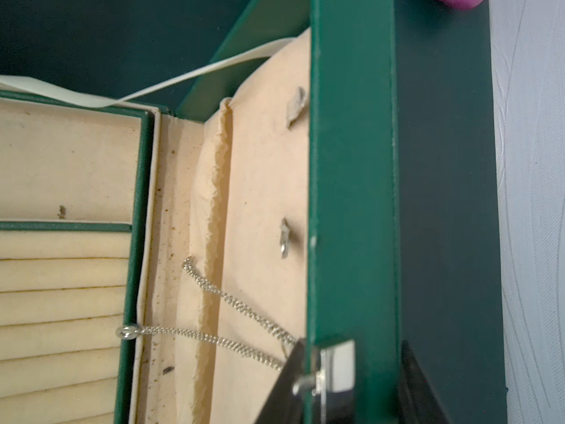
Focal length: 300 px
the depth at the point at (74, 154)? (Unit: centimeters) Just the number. 20.4
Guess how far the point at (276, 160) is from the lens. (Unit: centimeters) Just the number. 13.0
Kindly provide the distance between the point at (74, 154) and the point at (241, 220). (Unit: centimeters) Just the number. 11.4
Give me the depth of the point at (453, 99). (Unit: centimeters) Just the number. 35.8
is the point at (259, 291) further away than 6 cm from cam yes
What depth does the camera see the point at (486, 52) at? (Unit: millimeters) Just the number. 378
